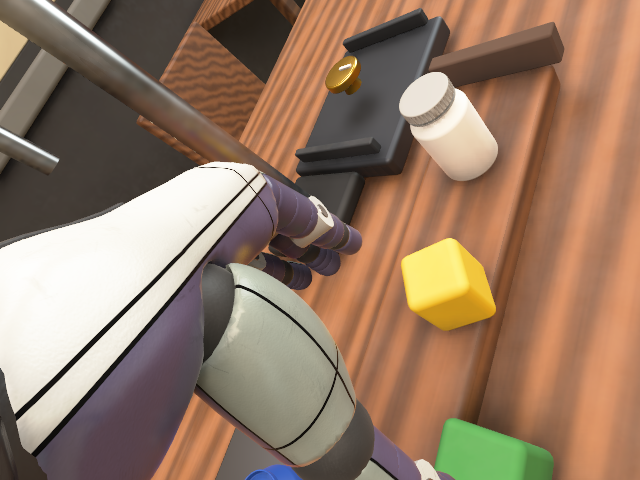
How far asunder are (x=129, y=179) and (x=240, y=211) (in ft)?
6.50

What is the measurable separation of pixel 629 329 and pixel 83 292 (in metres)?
0.39

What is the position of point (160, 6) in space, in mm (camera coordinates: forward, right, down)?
(1933, -741, -1085)

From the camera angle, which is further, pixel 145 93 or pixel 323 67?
pixel 323 67

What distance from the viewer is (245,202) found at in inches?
4.30

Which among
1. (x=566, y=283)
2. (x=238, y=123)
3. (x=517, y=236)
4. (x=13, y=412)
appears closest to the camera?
(x=13, y=412)

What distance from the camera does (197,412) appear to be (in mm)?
643

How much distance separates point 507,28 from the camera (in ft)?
1.85

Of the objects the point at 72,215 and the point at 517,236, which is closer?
the point at 517,236

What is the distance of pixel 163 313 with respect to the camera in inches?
2.62

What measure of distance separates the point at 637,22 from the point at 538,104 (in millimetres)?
143

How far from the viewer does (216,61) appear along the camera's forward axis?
154.3cm

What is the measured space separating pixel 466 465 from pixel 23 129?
1.83 m

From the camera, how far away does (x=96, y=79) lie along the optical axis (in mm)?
420

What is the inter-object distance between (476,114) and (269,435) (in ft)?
1.27

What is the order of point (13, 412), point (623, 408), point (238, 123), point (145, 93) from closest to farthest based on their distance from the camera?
point (13, 412), point (623, 408), point (145, 93), point (238, 123)

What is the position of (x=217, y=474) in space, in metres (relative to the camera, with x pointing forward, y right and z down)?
(0.532, -0.131, 0.300)

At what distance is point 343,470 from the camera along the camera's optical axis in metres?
0.09

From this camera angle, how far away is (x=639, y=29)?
437mm

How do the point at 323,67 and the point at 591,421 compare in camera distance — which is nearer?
the point at 591,421

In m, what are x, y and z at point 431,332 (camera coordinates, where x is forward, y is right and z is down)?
(0.397, 0.106, 0.088)

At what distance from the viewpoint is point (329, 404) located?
0.09 metres

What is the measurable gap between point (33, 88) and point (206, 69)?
66.6cm
